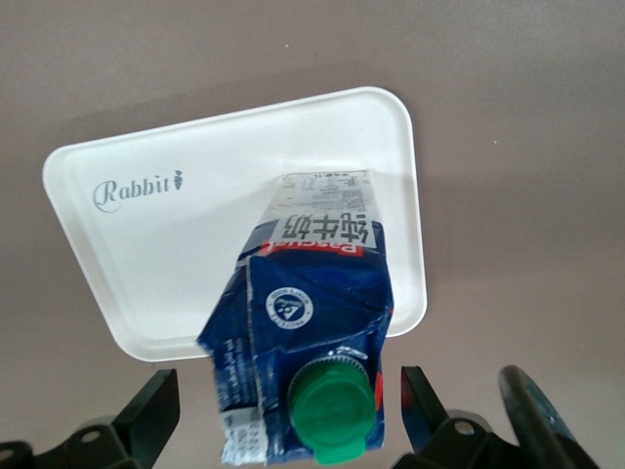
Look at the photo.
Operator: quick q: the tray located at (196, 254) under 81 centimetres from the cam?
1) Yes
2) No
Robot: 1) Yes
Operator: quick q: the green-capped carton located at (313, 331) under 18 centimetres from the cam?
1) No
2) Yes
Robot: 2) Yes
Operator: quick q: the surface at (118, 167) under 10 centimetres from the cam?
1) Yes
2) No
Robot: 2) No
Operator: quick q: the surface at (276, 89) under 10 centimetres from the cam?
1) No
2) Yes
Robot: 1) No
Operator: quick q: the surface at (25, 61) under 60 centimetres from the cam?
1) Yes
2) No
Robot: 1) Yes
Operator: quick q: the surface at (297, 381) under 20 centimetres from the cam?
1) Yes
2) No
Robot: 1) Yes
